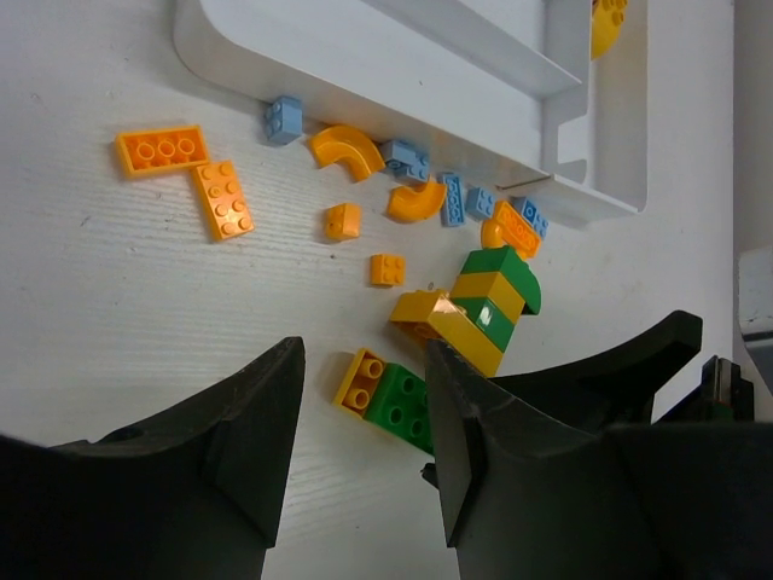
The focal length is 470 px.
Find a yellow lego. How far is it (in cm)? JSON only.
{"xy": [215, 180], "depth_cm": 19.9}
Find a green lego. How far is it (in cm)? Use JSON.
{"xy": [489, 319], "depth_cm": 27.2}
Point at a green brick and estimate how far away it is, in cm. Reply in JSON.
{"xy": [503, 260], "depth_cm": 28.2}
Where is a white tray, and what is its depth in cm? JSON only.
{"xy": [511, 108], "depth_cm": 33.2}
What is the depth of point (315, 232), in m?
0.24
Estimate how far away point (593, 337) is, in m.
0.41
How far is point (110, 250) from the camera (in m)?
0.18
